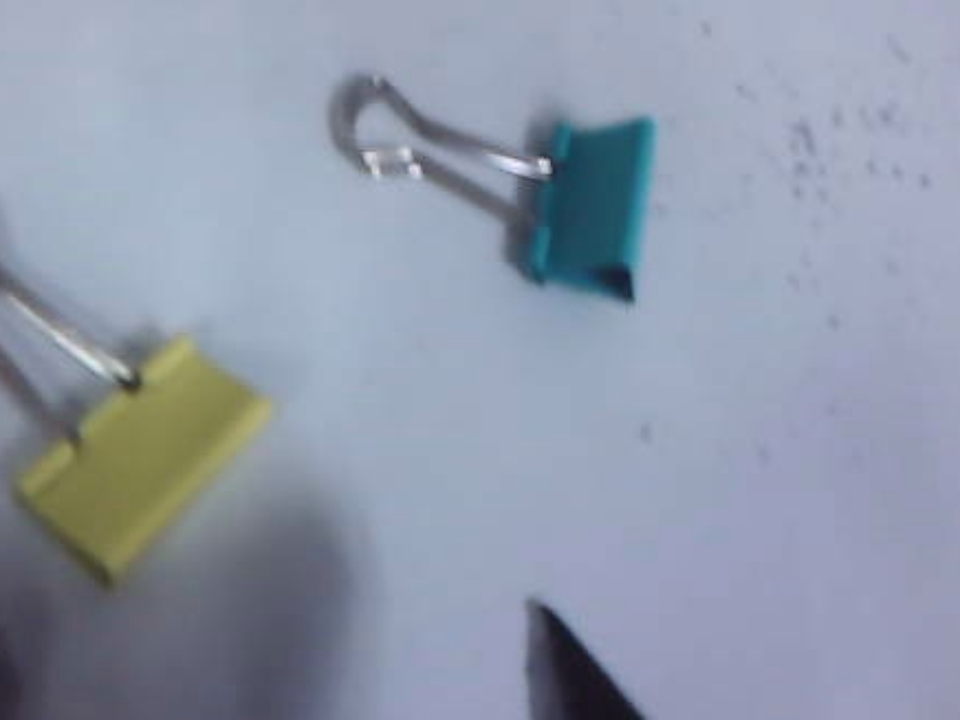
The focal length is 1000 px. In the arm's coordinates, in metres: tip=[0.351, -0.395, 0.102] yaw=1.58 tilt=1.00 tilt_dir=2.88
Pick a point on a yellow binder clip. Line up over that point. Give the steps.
Yellow binder clip: pixel (128, 465)
Going straight down, the gripper lands at: (197, 657)
Offset right in the image: about -0.012 m
Offset up in the image: about 0.019 m
Image right, in the arm's axes = (cos(yaw), sin(yaw)) = (cos(1.58), sin(1.58)) = (-0.009, 1.000)
Image up, in the arm's axes = (-sin(yaw), cos(yaw)) = (-1.000, -0.009)
Move = offset right * image right + offset up * image up = -0.012 * (-0.009, 1.000) + 0.019 * (-1.000, -0.009) = (-0.019, -0.012) m
New position = tip + move = (0.351, -0.395) + (-0.019, -0.012) = (0.332, -0.407) m
Length of the move = sqrt((-0.019)^2 + (-0.012)^2) = 0.022 m
Lined up to begin with (within 0.02 m)? 0.022 >= 0.02, so no
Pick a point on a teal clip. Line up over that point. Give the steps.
Teal clip: pixel (584, 223)
Going straight down, the gripper lands at: (197, 657)
Offset right in the image: about 0.050 m
Offset up in the image: about 0.062 m
Image right, in the arm's axes = (cos(yaw), sin(yaw)) = (cos(1.58), sin(1.58)) = (-0.009, 1.000)
Image up, in the arm's axes = (-sin(yaw), cos(yaw)) = (-1.000, -0.009)
Move = offset right * image right + offset up * image up = 0.050 * (-0.009, 1.000) + 0.062 * (-1.000, -0.009) = (-0.062, 0.049) m
New position = tip + move = (0.351, -0.395) + (-0.062, 0.049) = (0.289, -0.346) m
Length of the move = sqrt((-0.062)^2 + 0.049^2) = 0.079 m
Lined up to begin with (within 0.02 m)? 0.079 >= 0.02, so no
